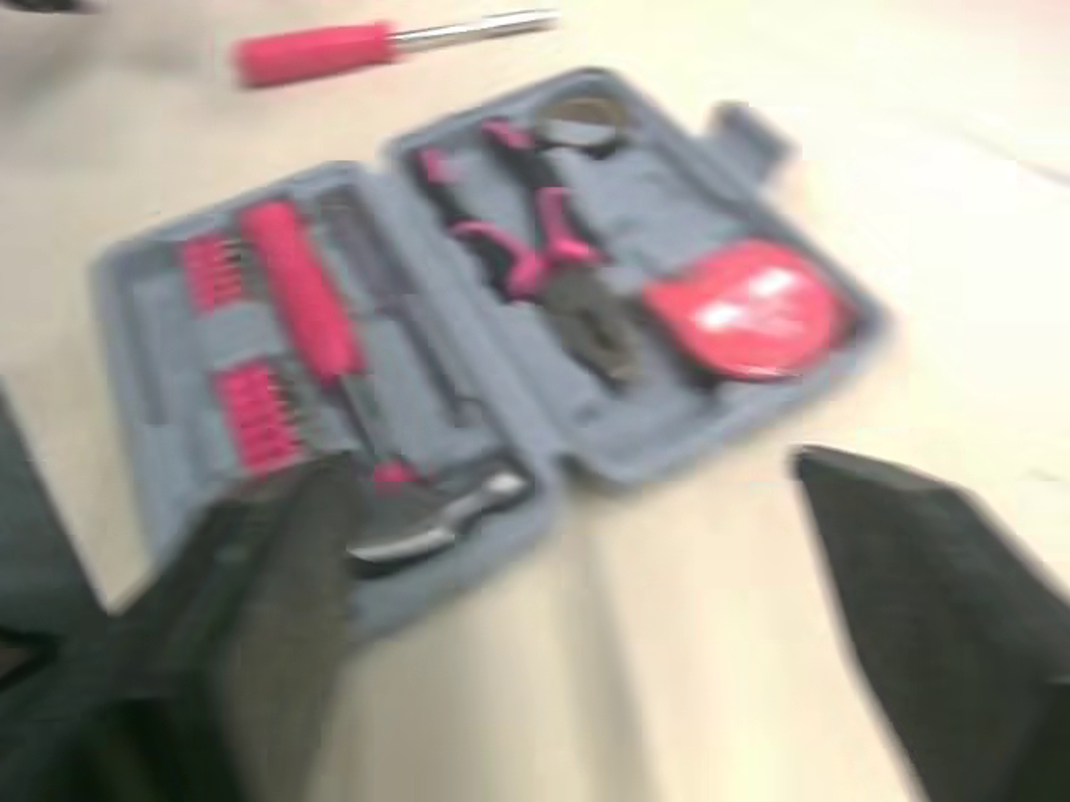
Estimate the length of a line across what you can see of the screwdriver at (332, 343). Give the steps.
Physical size: about 2.1 cm
Edge pixels: (302, 357), (355, 333)
Size in the image = sqrt((355 - 302)^2 + (357 - 333)^2) = 58 px
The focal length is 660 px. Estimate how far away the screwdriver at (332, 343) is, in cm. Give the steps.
Depth = focal length * physical size / size in the image = 660 * 2.1 / 58 = 23.9 cm
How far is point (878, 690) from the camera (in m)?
0.079
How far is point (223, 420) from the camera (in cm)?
22.5
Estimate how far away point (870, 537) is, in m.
0.080
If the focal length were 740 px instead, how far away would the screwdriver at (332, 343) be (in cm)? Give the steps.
Depth = focal length * physical size / size in the image = 740 * 2.1 / 58 = 26.8 cm
